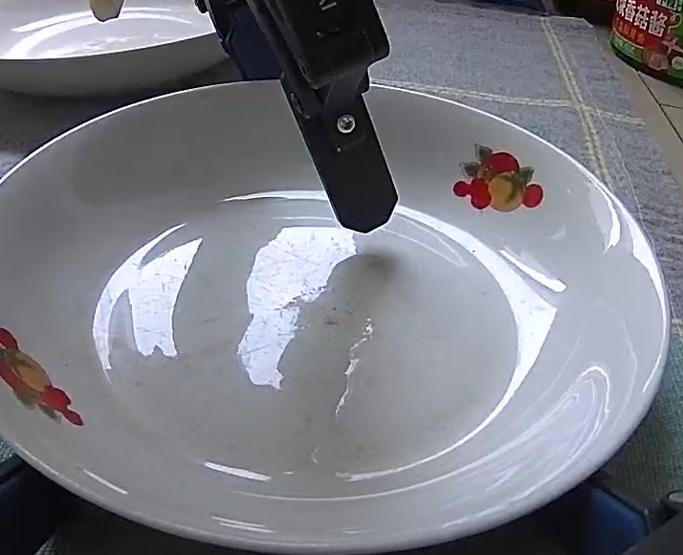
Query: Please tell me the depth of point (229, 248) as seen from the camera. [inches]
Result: 8.6
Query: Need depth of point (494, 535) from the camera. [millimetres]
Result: 139
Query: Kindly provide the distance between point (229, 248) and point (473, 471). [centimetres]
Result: 11.1
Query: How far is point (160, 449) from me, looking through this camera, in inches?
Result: 6.2
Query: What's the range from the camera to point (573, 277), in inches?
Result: 7.8
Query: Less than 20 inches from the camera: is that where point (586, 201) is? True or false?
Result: True
